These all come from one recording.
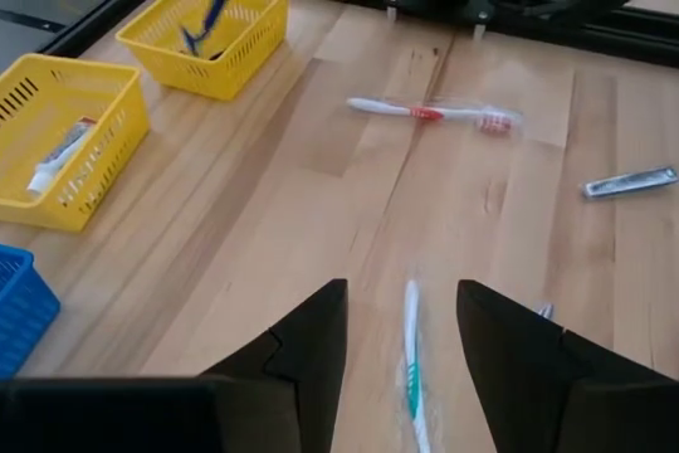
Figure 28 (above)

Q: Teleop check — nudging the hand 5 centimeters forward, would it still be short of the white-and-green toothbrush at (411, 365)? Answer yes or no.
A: Yes
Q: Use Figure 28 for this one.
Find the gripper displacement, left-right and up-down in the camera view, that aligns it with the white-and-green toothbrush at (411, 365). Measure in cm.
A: You point straight at the white-and-green toothbrush at (411, 365) after moving 1.8 centimeters right and 12.1 centimeters down.
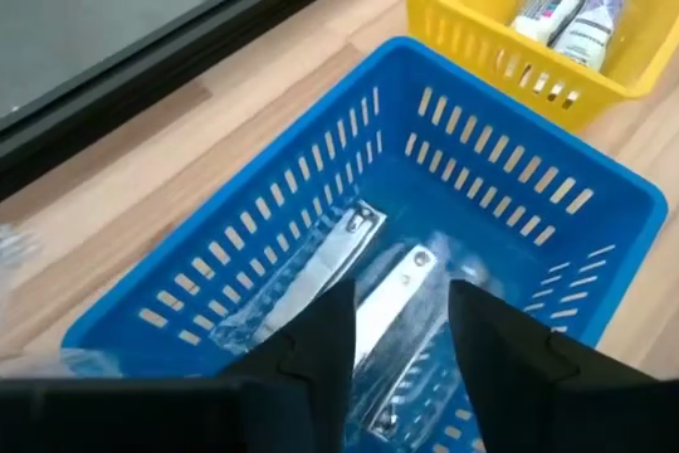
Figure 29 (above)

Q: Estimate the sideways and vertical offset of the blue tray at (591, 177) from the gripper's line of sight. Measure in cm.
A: Getting the TCP in line with the blue tray at (591, 177) takes 6.6 centimeters right and 2.5 centimeters up.
